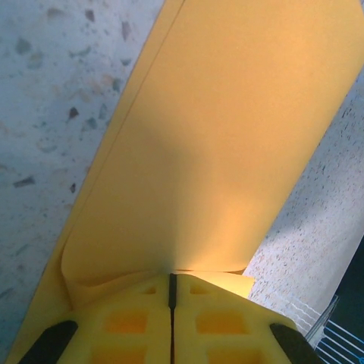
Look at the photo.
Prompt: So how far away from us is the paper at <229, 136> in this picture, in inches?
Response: Looks like 3 in.

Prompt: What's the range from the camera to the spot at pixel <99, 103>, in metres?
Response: Looks like 0.05 m.

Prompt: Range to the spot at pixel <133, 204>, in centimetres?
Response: Approximately 7 cm.

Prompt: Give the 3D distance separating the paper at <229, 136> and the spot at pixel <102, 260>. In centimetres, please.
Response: About 5 cm, straight-line.

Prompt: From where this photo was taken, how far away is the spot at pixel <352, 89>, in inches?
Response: About 6 in from the camera.

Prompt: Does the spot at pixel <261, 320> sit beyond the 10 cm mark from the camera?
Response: nope

